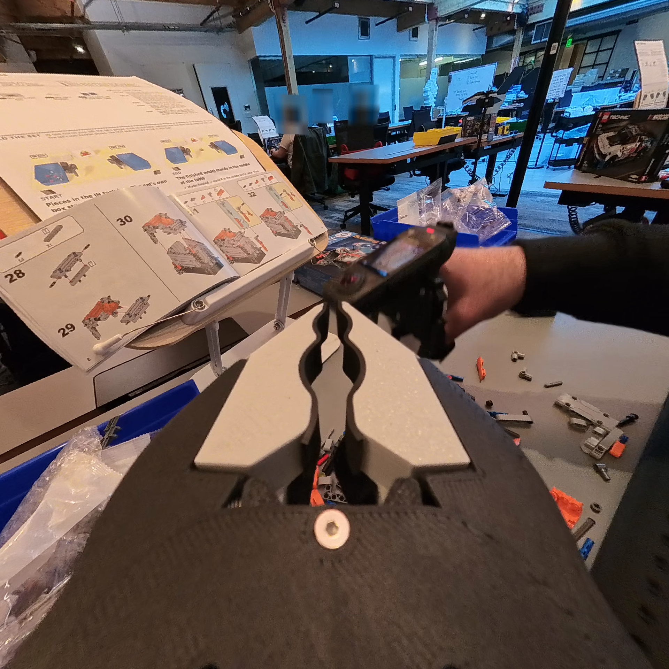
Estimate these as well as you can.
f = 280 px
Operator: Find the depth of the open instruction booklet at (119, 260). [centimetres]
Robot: 26.1cm.
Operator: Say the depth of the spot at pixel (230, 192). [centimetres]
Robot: 37.5cm.
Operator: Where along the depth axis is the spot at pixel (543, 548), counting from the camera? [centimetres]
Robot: 5.0cm.
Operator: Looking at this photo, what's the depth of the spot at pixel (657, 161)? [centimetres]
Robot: 118.6cm.
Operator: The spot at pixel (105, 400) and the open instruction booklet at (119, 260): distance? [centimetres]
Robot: 29.4cm.
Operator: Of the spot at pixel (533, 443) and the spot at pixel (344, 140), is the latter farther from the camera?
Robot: Yes.
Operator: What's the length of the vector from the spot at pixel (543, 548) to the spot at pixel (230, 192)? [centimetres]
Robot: 43.4cm.
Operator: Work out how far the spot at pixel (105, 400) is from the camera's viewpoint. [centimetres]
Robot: 43.9cm.
